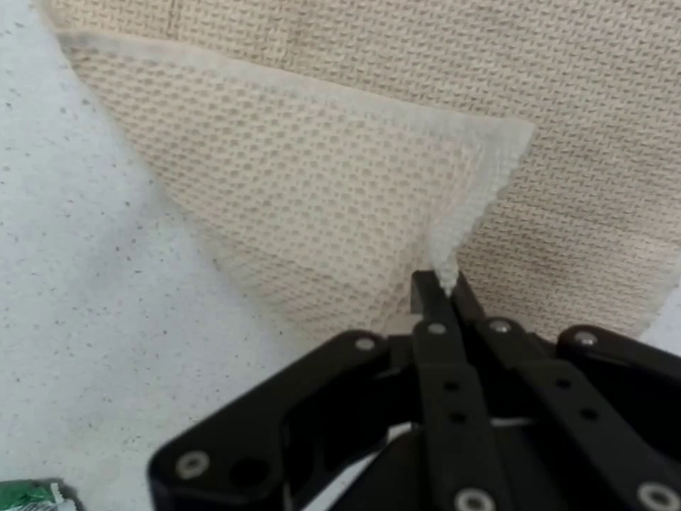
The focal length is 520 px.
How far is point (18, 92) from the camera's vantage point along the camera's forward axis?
0.24m

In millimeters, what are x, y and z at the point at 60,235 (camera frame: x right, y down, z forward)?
(-147, -10, 273)

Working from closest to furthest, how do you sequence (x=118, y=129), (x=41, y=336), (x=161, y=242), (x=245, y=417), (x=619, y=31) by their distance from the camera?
1. (x=245, y=417)
2. (x=619, y=31)
3. (x=118, y=129)
4. (x=161, y=242)
5. (x=41, y=336)

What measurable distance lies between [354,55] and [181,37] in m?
0.08

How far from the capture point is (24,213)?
269 millimetres

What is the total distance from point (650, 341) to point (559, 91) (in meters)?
0.15

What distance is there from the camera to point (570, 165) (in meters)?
0.24

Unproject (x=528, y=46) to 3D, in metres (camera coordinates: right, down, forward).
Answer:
(0.082, -0.091, 0.224)

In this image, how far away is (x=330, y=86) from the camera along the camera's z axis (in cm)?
22.6

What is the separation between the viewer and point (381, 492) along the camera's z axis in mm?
80

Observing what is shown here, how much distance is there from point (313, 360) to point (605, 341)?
2.62 inches

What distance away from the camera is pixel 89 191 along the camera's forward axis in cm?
26.3

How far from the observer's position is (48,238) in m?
0.27

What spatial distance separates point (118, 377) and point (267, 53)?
20.6cm

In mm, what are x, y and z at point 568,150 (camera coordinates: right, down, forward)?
(106, -49, 239)

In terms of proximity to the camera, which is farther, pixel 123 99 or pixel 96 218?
pixel 96 218

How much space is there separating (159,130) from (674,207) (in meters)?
0.25

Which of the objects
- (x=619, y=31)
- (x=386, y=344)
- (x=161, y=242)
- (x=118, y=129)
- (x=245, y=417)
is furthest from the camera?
(x=161, y=242)

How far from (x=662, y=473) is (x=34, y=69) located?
0.908 feet

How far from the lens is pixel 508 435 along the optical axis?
0.303ft

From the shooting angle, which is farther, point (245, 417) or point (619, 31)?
point (619, 31)

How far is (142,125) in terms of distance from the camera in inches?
9.56

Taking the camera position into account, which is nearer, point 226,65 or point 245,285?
point 226,65
